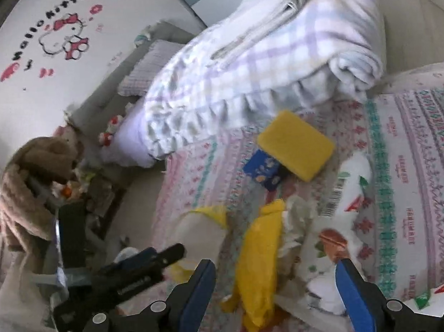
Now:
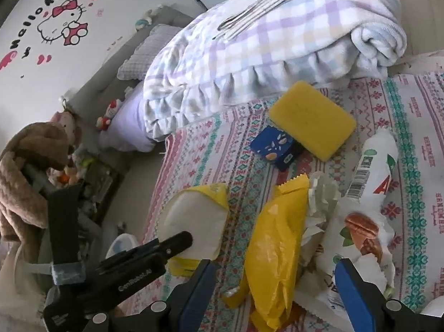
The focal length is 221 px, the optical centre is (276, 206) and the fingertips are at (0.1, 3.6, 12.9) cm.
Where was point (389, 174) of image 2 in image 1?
[361, 194]
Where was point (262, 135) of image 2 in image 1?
[253, 158]
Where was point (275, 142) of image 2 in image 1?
[263, 166]
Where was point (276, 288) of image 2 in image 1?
[260, 293]
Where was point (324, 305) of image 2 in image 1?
[303, 308]
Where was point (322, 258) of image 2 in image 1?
[300, 267]
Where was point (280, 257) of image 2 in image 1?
[263, 267]
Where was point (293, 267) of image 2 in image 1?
[273, 275]
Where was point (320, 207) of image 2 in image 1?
[297, 225]
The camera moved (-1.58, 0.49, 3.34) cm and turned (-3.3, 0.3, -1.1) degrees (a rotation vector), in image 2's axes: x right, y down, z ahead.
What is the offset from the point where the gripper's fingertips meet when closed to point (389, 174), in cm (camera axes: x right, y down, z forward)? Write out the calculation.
In image 1: (361, 194)
Lens distortion: too large to triangulate
Estimated depth ≈ 17.5 cm
Right of the camera ≈ 9.9 cm
Down from the camera ≈ -2.8 cm
Offset = (right, down, depth) − fingertips = (9.9, -2.8, 17.5) − (0.1, 3.6, 12.9) = (9.8, -6.4, 4.6) cm
Is that point where the fingertips would close? no
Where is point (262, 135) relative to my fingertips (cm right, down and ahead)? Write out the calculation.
In image 1: (253, 158)
Lens distortion: small
Corrected for the turn = (253, 158) rotated by (3.3, -0.3, 1.1) degrees = (253, 144)
Parallax in x = 253 − 262 = -9 px, too small to triangulate
Estimated depth ≈ 28.1 cm
Right of the camera ≈ -1.9 cm
Down from the camera ≈ -9.4 cm
Offset = (right, down, depth) − fingertips = (-1.9, -9.4, 28.1) − (0.1, 3.6, 12.9) = (-2.0, -13.0, 15.2) cm
Is that point where the fingertips would close? no
